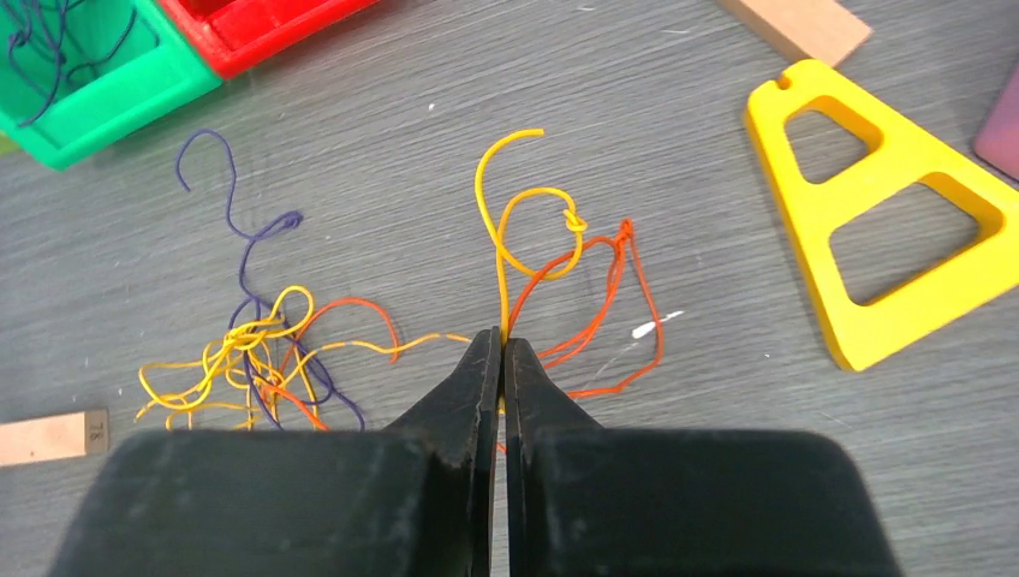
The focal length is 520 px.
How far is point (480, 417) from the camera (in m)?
0.088
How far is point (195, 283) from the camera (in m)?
0.304
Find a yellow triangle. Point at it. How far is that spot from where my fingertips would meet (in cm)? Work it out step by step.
Where the fingertips would meet: at (501, 349), depth ~ 14.9 cm
Yellow triangle: at (803, 204), depth ~ 22.0 cm
Ahead = object depth - fingertip depth = 22.0 - 14.9 = 7.1 cm
Right of the fingertips ~ 12.7 cm
Down from the fingertips ~ -5.3 cm
Total distance = sqrt(ahead**2 + right**2 + down**2) = sqrt(7.1**2 + 12.7**2 + (-5.3)**2) = 15.5 cm
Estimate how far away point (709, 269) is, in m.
0.241
